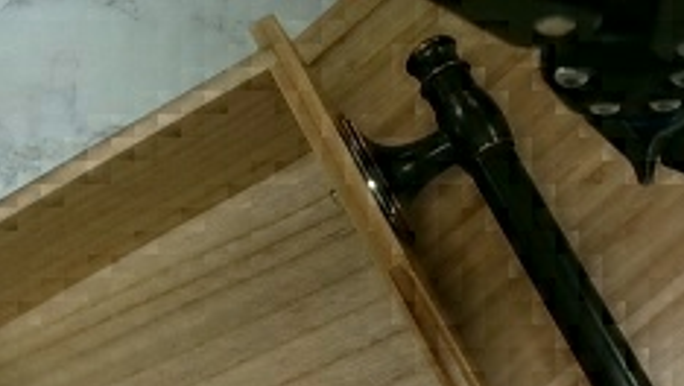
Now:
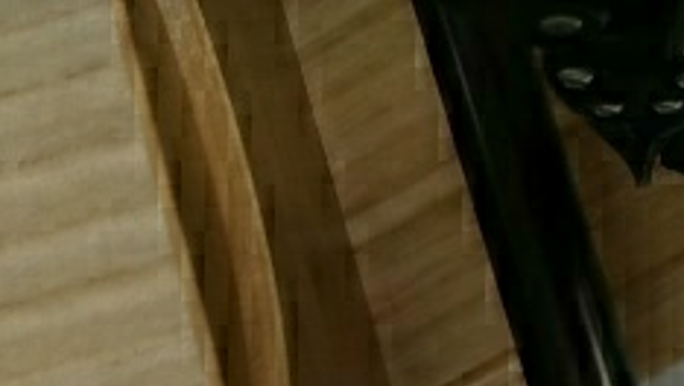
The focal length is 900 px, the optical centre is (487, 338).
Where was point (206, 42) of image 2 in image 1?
[471, 365]
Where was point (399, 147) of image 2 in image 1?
[531, 365]
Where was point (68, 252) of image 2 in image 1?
out of view
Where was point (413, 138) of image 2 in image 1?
[539, 359]
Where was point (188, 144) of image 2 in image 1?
out of view
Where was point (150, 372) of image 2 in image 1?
out of view
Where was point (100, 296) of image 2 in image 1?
out of view
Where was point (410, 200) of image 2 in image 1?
out of view
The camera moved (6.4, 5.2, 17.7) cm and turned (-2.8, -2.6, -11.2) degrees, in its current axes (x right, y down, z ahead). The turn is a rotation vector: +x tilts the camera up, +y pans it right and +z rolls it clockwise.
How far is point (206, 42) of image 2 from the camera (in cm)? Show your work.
In image 1: (471, 365)
Lens distortion: small
Without the rotation = (471, 365) rotated by (2.8, 2.6, 11.2) degrees = (511, 322)
Shift in x = 511 − 206 = 305 px
Pixels from centre = 511 − 487 = 24 px
Depth = (focal length × move right − pixels from centre × move ahead) / shift = (900 × 6.4 − 24 × 17.7) / 305 = (5760 − 424.8) / 305 = 5335.2 / 305 = 17.5 cm
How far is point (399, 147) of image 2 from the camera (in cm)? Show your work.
In image 1: (531, 365)
Lens distortion: small
Without the rotation = (531, 365) rotated by (2.8, 2.6, 11.2) degrees = (570, 333)
Shift in y = 333 − 147 = 186 px
Pixels from centre = 333 − 338 = -5 px
Depth = (focal length × move down − pixels from centre × move ahead) / shift = (900 × 5.2 − (-5) × 17.7) / 186 = (4680 − (-88.5)) / 186 = 4768.5 / 186 = 25.6 cm
